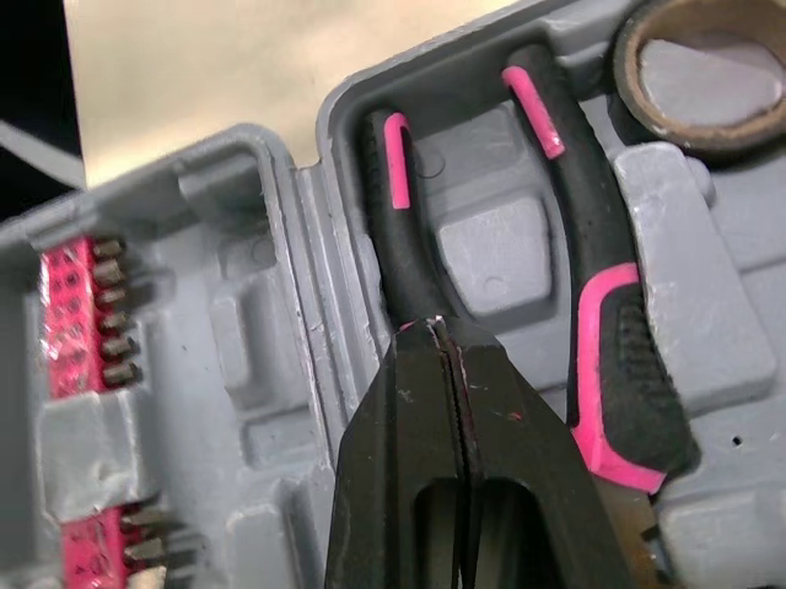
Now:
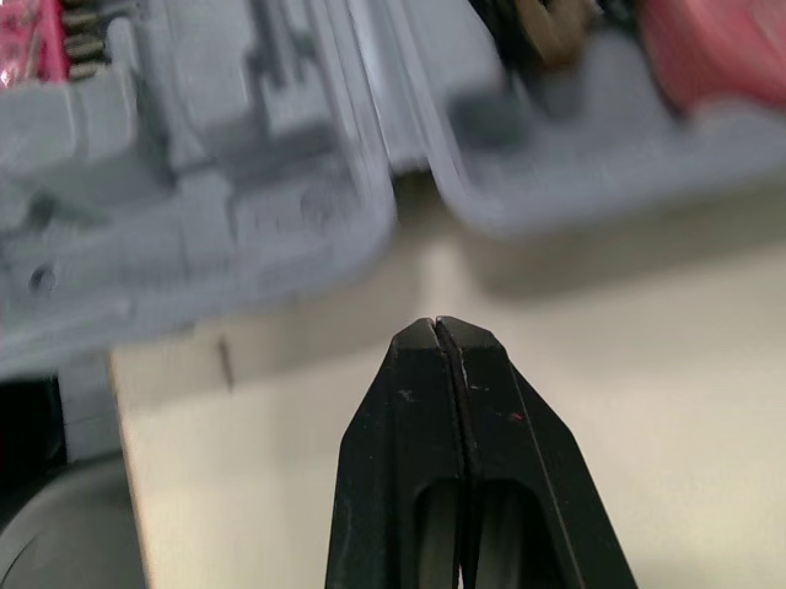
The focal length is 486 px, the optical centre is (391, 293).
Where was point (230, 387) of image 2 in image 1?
out of view
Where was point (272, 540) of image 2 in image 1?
out of view
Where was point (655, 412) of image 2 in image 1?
out of view
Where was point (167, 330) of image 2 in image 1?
out of view
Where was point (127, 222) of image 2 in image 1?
out of view
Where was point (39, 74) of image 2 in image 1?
out of view
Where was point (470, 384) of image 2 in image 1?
on the gripper
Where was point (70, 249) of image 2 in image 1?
out of view
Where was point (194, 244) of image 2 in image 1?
out of view
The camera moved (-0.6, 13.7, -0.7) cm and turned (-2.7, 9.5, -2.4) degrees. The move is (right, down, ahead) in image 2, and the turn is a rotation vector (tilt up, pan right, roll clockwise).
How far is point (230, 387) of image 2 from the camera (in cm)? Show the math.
Same point in image 1: out of view, so can't triangulate
Depth by eye ≈ 10.9 cm
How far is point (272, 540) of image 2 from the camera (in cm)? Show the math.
Same point in image 1: out of view, so can't triangulate
Depth by eye ≈ 10.3 cm
